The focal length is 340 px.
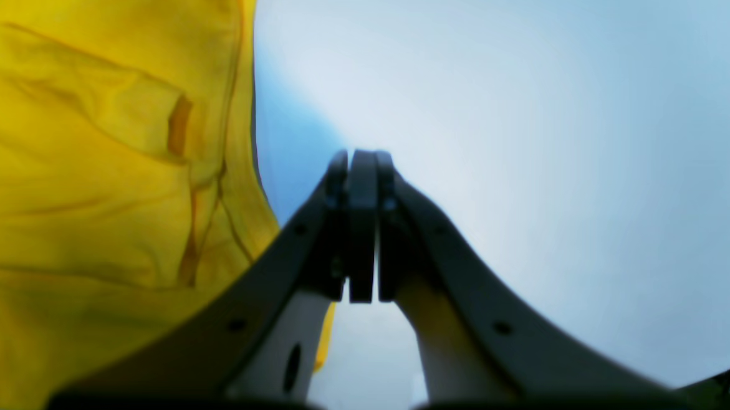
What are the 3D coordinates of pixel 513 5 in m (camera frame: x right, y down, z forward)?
(0.082, -0.109, 0.186)

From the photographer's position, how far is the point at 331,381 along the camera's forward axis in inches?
7.97

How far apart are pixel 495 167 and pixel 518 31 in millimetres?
75

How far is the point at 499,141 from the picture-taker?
19.4 cm

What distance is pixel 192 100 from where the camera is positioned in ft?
0.581

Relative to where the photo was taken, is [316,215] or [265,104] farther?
[265,104]

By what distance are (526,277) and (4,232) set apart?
0.939ft

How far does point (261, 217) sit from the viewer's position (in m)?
0.186

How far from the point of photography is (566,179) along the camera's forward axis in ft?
0.659

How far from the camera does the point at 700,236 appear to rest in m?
0.214

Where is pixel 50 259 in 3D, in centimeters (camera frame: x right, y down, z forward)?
(-16.4, 2.8, 17.7)

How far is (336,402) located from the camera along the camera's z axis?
205mm

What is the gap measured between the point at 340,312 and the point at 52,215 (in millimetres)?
159

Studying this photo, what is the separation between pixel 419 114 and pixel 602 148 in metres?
0.113

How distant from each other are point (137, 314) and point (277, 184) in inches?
4.10

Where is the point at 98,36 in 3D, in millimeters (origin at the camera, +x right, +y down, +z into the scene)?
(-131, -83, 168)

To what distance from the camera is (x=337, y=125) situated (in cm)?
18.5

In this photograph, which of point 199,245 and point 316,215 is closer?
point 316,215

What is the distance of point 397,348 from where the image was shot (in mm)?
202

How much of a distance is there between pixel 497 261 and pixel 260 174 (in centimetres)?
14.6
